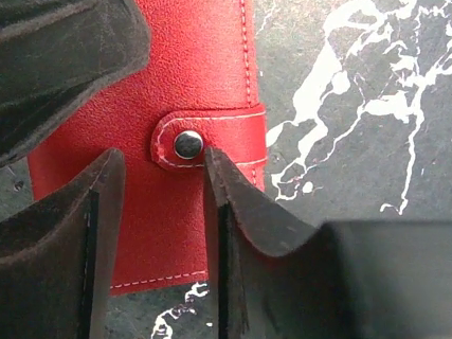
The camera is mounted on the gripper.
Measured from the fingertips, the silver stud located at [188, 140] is 11 mm away.
